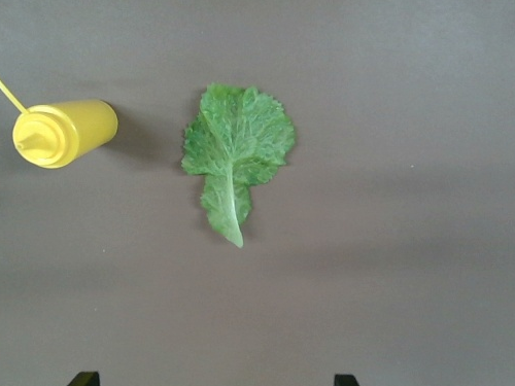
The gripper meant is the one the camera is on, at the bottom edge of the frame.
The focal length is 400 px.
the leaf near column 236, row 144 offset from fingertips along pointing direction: 28 cm
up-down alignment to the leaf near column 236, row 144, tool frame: up 13 cm
